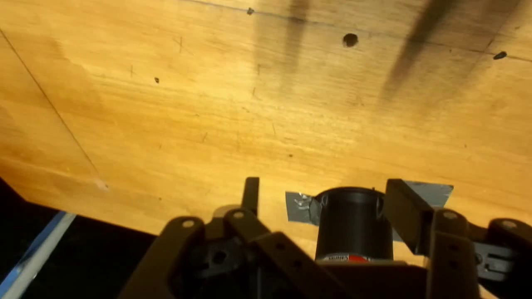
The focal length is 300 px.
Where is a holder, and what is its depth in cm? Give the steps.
Position in the image: (353, 228)
Edge pixels: (353, 187), (354, 256)
Apparent size = sqrt((354 - 353)^2 + (256 - 187)^2) = 69 px
Physical size: about 7.2 cm
Depth = focal length * physical size / apparent size = 300 * 7.2 / 69 = 31.3 cm
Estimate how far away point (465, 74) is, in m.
0.199
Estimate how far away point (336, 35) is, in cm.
19.9
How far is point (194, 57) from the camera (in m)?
0.240
